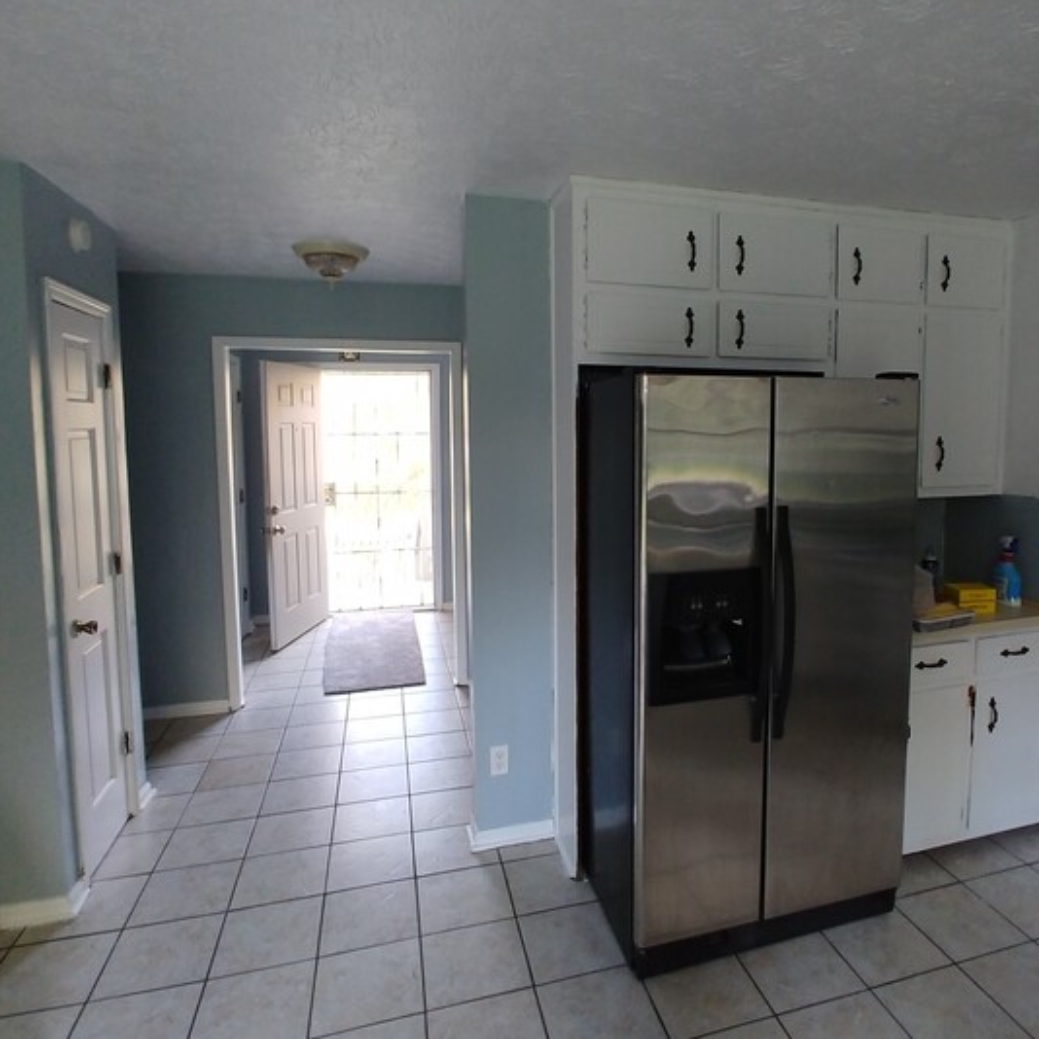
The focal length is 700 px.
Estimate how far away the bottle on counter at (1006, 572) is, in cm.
285.4
